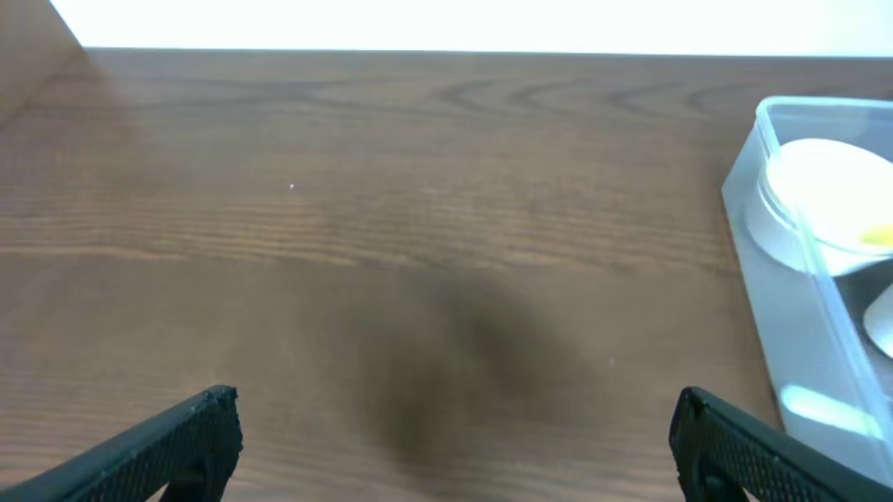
**Question:** How far apart are the fingertips and the container at 842,267?
**Answer:** 0.397 metres

